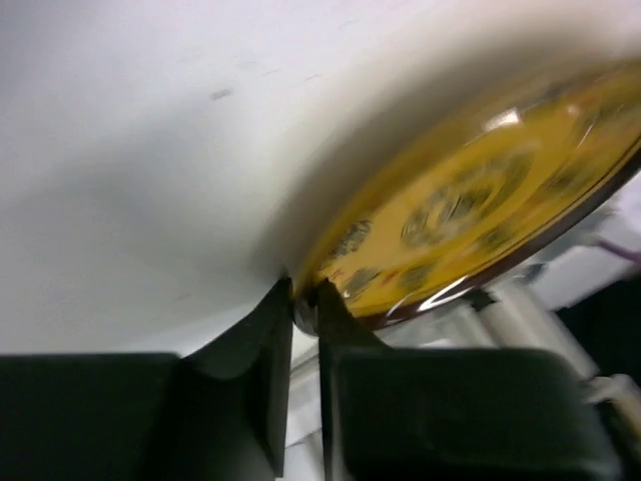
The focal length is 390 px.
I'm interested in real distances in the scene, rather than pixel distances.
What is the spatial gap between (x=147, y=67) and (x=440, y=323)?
229 millimetres

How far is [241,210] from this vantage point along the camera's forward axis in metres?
0.101

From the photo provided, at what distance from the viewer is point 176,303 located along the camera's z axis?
123mm

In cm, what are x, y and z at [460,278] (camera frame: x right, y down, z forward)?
(7.2, 1.9, 20.6)

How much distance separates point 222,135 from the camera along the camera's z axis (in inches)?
3.12

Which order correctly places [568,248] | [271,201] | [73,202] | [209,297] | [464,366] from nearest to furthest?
[464,366]
[73,202]
[271,201]
[209,297]
[568,248]

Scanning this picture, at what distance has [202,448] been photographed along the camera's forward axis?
0.168 feet

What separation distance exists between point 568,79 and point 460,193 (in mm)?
46

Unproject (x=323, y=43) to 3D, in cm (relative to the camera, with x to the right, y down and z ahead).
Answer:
(0.0, -3.7, 7.3)

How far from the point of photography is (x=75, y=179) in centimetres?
7.2

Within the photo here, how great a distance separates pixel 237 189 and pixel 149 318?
57 mm

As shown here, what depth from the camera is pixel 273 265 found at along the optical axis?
0.132 m

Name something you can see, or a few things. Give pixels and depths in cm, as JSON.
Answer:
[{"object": "mustard-yellow patterned plate", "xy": [471, 200], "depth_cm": 14.7}]

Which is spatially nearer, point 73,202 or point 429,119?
point 73,202

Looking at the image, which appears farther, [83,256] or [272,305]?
[272,305]

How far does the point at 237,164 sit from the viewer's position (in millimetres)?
88

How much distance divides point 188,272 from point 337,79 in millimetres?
67

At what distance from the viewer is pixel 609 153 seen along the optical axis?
15.5 cm
